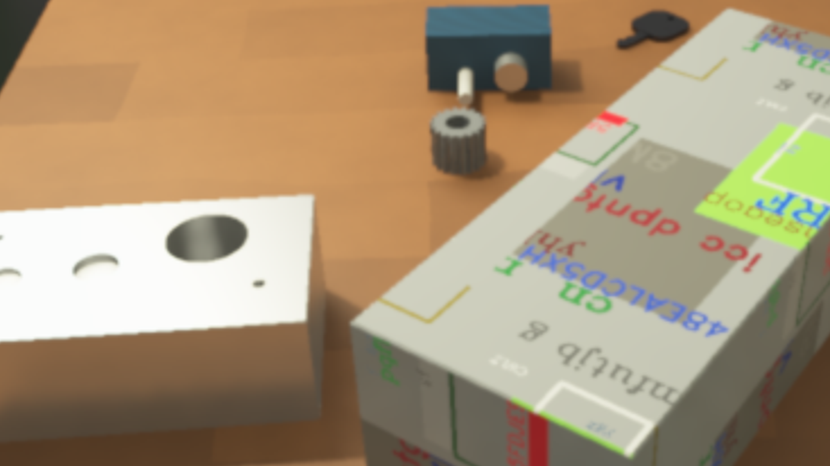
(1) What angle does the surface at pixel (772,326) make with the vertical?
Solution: 0°.
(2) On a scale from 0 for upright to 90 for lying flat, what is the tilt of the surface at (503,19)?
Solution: 90°.
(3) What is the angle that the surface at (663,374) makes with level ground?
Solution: 0°.
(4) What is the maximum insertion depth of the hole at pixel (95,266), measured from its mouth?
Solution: 4 mm.
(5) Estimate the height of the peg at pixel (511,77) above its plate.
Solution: 10 mm.
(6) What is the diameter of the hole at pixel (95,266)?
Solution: 17 mm.
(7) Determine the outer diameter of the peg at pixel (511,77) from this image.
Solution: 16 mm.
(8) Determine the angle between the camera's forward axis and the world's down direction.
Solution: 53°.
